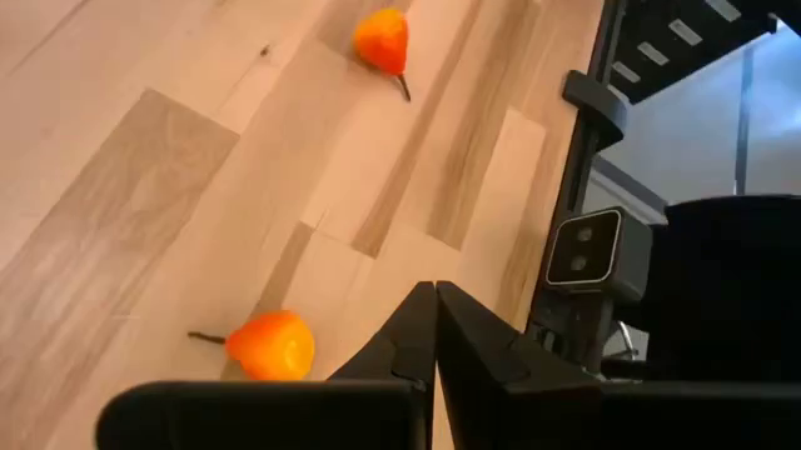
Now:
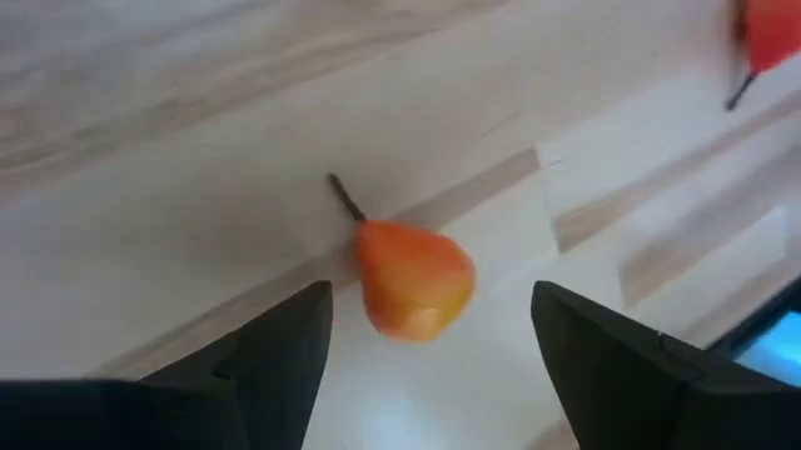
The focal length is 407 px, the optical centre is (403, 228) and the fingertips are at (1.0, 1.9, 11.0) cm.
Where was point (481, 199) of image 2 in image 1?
[292, 272]
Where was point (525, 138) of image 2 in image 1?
[289, 221]
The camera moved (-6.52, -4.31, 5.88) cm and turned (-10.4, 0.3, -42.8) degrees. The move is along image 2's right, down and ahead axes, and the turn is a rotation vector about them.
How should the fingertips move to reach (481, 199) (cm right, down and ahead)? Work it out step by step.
Same point in image 1: (292, 272)
Lens distortion: small
With the camera's turn undone = (292, 272) rotated by (10.4, -0.3, 42.8) degrees = (315, 115)
Shift in x = 315 - 481 = -166 px
Pixels from centre = 315 - 403 = -88 px
Depth = (focal length × move right - pixels from centre × move ahead) / shift = (407 × (-6.52) - (-88) × 5.88) / (-166) = (-2653.64 - (-517.44)) / (-166) = -2136.2 / (-166) = 12.9 cm
Right of the camera = (x - centre x) × depth / focal length = (481 - 403) × 12.9 / 407 = 2.5 cm
Down from the camera = (y - centre y) × depth / focal length = (199 - 228) × 12.9 / 407 = -0.9 cm
Offset = (right, down, depth) - fingertips = (2.5, -0.9, 12.9) - (1.0, 1.9, 11.0) = (1.5, -2.8, 1.9) cm
Between the fingers? no
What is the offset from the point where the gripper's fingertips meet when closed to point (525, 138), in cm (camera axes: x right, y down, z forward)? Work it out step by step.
Same point in image 1: (289, 221)
Lens distortion: small
With the camera's turn undone = (289, 221) rotated by (10.4, -0.3, 42.8) degrees = (346, 73)
Shift in x = 346 - 525 = -179 px
Pixels from centre = 346 - 403 = -57 px
Depth = (focal length × move right - pixels from centre × move ahead) / shift = (407 × (-6.52) - (-57) × 5.88) / (-179) = (-2653.64 - (-335.16)) / (-179) = -2318.48 / (-179) = 13.0 cm
Right of the camera = (x - centre x) × depth / focal length = (525 - 403) × 13.0 / 407 = 3.9 cm
Down from the camera = (y - centre y) × depth / focal length = (138 - 228) × 13.0 / 407 = -2.9 cm
Offset = (right, down, depth) - fingertips = (3.9, -2.9, 13.0) - (1.0, 1.9, 11.0) = (2.9, -4.8, 2.0) cm
Between the fingers? no
